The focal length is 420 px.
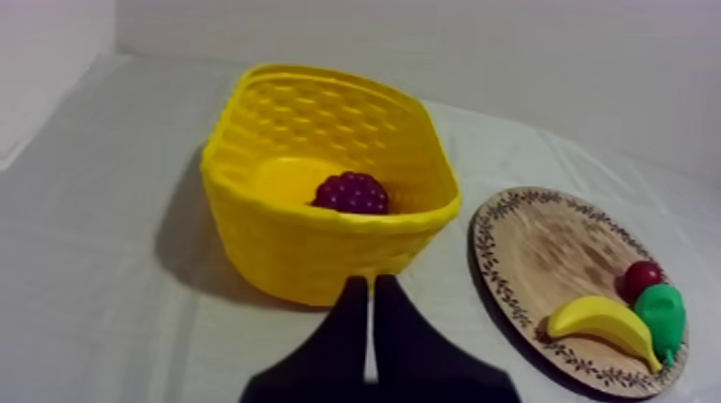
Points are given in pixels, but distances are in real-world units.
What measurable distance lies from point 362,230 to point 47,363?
0.831 ft

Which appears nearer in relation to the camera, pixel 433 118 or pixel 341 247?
pixel 341 247

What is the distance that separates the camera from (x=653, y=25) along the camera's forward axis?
0.621 meters

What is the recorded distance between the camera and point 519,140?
27.27 inches

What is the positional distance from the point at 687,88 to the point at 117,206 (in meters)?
1.080

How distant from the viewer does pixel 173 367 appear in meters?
0.259

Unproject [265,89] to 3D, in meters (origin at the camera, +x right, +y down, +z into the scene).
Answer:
(-0.098, -0.120, 0.412)

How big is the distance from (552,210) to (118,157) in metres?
0.555

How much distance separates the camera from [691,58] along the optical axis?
2.160 ft

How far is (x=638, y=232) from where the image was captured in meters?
0.570

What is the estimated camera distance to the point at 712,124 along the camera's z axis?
0.763 metres

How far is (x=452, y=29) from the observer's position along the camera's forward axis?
63.7cm

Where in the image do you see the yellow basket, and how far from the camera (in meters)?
(322, 252), 0.272 meters

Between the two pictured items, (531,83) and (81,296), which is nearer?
(81,296)

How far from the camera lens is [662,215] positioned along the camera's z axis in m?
0.645

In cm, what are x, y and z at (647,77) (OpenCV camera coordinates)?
(60.5, -26.9, 69.1)

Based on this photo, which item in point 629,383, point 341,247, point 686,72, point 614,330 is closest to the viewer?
point 341,247

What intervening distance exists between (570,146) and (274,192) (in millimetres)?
606
